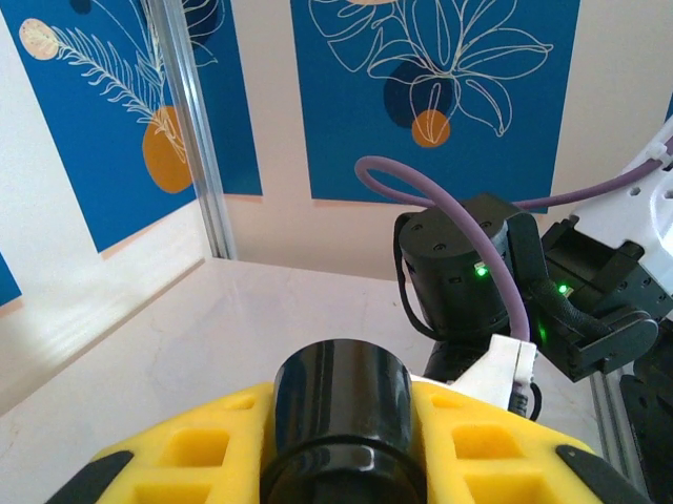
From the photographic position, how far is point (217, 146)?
84.1cm

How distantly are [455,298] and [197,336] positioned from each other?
53.8 cm

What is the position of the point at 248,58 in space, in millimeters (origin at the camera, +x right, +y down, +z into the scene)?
(-157, -344, 731)

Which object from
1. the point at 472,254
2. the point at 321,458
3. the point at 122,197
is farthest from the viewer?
the point at 122,197

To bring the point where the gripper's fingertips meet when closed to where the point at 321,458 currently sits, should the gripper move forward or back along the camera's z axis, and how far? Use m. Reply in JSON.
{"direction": "back", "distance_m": 0.033}

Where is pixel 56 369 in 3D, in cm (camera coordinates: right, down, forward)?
(-42.2, 17.7, 61.5)

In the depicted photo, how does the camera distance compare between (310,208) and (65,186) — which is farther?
(310,208)

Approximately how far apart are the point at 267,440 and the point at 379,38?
67.7 cm

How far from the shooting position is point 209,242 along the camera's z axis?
92.2cm

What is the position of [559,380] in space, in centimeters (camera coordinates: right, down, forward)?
(27.8, 16.1, 51.2)

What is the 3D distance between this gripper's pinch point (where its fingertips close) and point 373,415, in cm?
3.0

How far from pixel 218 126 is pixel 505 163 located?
540mm

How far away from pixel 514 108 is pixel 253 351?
528 millimetres

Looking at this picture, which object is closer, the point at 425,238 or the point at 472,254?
the point at 472,254

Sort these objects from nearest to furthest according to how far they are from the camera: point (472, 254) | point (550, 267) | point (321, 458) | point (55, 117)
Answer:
point (321, 458) → point (472, 254) → point (550, 267) → point (55, 117)

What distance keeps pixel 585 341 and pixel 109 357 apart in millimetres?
636

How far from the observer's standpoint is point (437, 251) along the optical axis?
20.6cm

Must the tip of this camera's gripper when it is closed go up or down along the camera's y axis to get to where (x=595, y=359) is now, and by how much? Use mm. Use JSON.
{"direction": "down", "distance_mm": 26}

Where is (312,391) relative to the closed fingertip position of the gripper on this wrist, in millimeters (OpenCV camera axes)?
(-6, -11, -24)

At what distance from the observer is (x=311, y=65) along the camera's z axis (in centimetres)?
69.6

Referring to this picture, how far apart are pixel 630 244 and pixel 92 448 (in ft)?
1.870

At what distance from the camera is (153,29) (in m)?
0.723

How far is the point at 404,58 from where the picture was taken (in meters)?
0.636

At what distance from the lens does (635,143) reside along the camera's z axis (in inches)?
22.45

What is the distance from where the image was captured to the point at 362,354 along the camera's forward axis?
7.5 centimetres

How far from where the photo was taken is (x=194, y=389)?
0.555 m

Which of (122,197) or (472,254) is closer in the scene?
(472,254)
